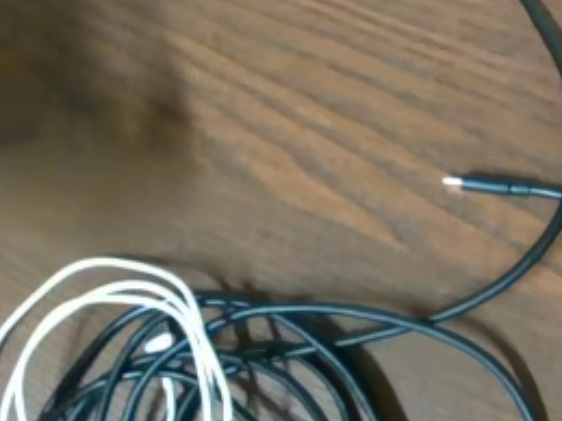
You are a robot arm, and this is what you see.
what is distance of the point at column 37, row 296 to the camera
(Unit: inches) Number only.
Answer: 12.5
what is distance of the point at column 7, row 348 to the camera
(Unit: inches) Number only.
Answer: 12.4
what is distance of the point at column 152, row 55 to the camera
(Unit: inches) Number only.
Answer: 13.4
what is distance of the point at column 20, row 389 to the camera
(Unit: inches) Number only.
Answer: 11.9
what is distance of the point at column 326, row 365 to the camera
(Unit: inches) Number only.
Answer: 10.8
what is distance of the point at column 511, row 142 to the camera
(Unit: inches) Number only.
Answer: 11.1
